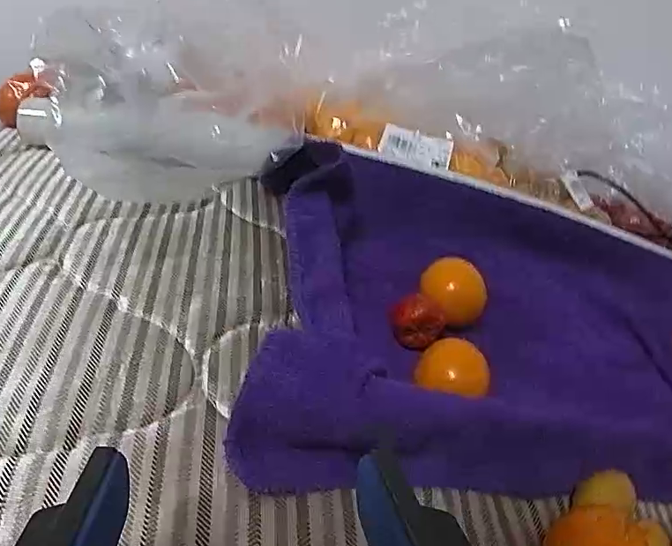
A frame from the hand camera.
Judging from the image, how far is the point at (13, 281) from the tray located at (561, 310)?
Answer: About 30.3cm.
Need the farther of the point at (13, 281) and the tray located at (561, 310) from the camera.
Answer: The tray located at (561, 310).
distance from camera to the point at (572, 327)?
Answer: About 30.5cm.
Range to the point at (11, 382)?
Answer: About 16.6cm.
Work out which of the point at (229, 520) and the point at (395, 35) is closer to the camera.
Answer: The point at (229, 520).
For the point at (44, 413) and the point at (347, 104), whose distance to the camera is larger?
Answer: The point at (347, 104).
